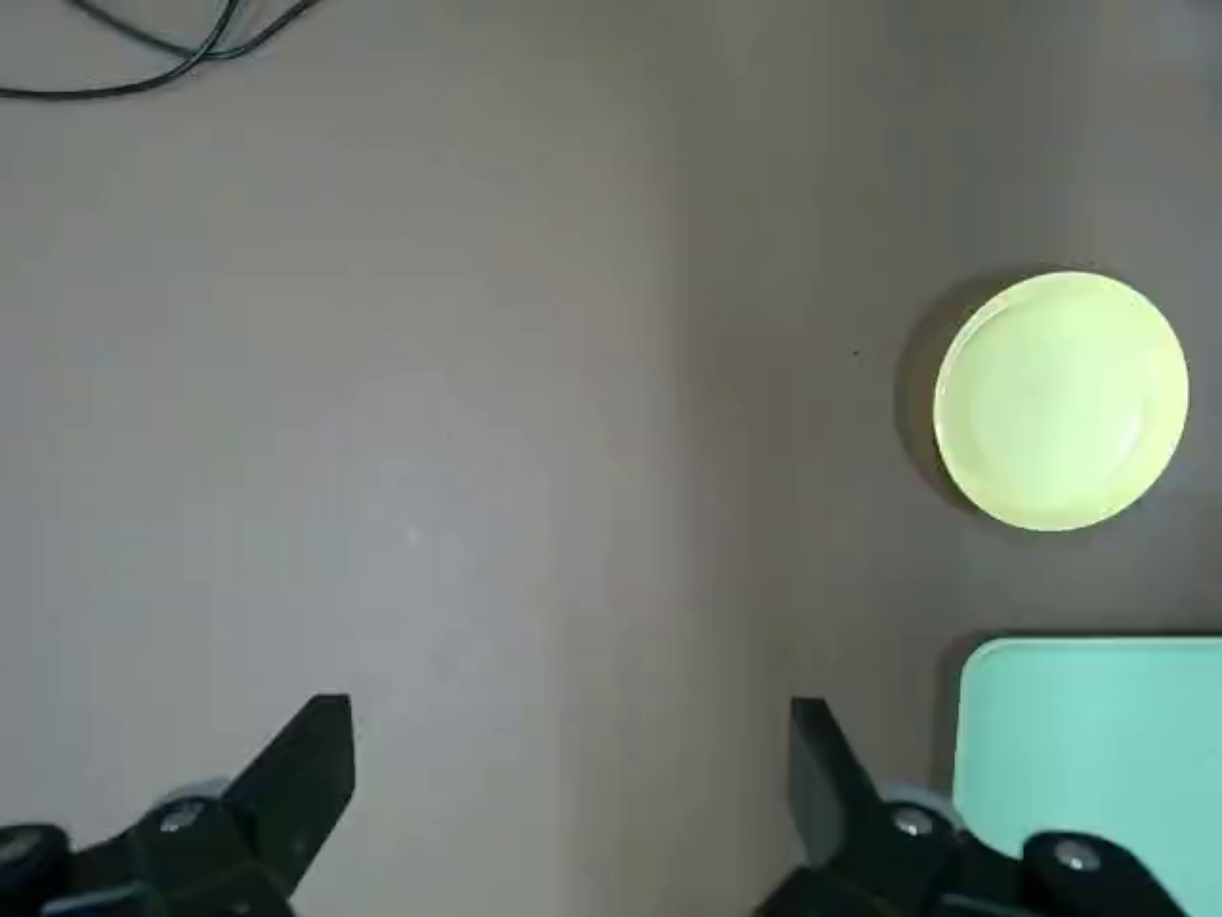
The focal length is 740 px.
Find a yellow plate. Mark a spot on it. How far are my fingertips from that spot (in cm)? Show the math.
Where the fingertips would meet: at (575, 709), depth ≈ 15.6 cm
Yellow plate: at (1060, 396), depth ≈ 54.3 cm
Forward = object depth - fingertip depth = 54.3 - 15.6 = 38.7 cm
Right of the fingertips ≈ 33.8 cm
Down from the fingertips ≈ -10.4 cm
Distance = √(forward² + right² + down²) = √(38.7² + 33.8² + (-10.4)²) = 52.4 cm
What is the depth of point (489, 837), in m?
0.58
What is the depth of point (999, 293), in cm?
53.4
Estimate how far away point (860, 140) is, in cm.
52.2
